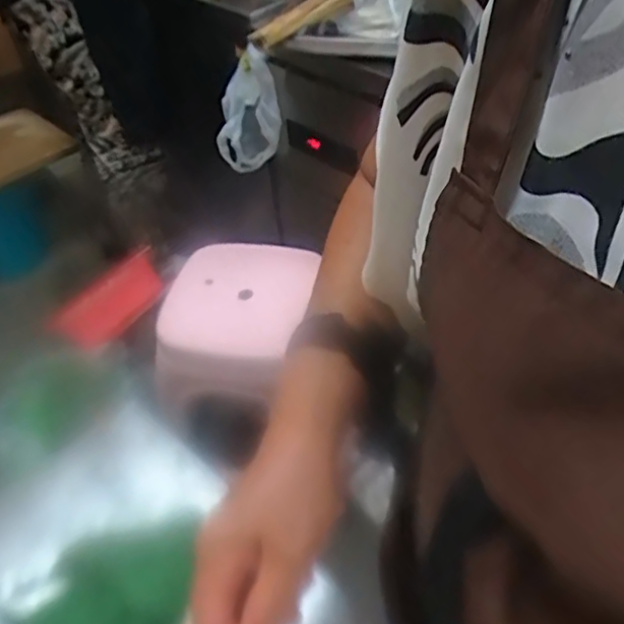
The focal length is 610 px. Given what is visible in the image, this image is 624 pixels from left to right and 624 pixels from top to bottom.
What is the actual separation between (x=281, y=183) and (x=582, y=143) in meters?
1.344

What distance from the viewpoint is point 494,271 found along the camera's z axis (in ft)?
0.738

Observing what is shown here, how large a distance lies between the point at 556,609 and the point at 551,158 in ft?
0.669

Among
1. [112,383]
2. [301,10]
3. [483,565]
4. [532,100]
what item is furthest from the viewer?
[112,383]

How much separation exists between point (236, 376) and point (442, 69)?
0.984 meters

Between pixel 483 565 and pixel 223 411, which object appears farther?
pixel 223 411

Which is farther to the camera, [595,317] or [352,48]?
[352,48]

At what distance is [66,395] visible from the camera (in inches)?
50.35

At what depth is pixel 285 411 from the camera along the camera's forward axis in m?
0.339

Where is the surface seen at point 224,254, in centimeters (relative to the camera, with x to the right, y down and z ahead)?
(-16.9, -11.0, 117.8)

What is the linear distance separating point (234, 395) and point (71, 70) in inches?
39.95

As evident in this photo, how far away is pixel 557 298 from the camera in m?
0.197

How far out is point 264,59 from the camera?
1382mm

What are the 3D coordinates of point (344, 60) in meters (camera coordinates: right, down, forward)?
(0.062, -0.488, 1.192)

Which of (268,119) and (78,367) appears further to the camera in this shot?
(268,119)

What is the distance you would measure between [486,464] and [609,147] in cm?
12.3

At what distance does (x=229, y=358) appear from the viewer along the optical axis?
3.954 ft

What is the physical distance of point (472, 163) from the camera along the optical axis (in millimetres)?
242

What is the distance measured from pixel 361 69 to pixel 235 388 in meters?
0.670

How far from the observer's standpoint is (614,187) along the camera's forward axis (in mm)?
201

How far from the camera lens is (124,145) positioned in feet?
5.255

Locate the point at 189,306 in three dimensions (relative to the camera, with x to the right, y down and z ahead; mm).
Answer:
(-228, -10, 1145)

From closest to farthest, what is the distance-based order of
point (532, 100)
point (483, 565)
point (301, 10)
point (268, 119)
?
point (532, 100) < point (483, 565) < point (301, 10) < point (268, 119)
